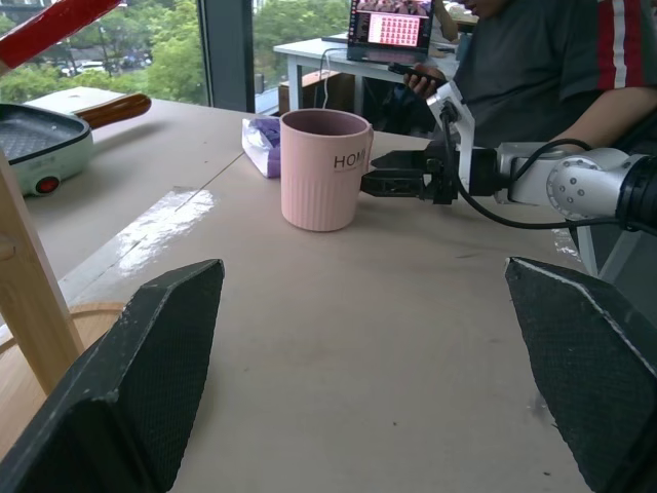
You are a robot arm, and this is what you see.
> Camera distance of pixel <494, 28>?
Close to 89.0 cm.
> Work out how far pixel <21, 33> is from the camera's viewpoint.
It's 14.9 cm away.
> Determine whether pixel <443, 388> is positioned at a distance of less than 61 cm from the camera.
yes
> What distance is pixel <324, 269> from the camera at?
The camera is 35.9 cm from pixel <324, 269>.
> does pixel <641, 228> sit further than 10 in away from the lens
yes
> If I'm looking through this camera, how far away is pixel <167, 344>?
Pixel <167, 344> sits about 6.9 cm away.
